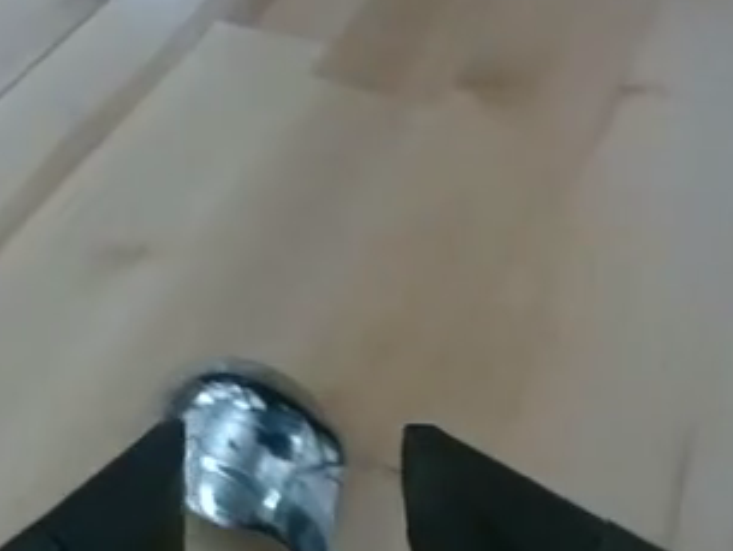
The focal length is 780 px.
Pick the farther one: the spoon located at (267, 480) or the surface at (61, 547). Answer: Farther: the spoon located at (267, 480)
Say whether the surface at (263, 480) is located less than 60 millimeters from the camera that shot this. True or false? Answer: False.
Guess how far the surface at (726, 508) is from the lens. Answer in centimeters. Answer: The camera is 16.1 centimeters from the surface at (726, 508).
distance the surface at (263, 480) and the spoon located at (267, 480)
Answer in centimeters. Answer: I get 0.1 centimeters.
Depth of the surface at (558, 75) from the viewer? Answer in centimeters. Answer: About 26.1 centimeters.
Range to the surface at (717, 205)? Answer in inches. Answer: 8.8 inches or so.
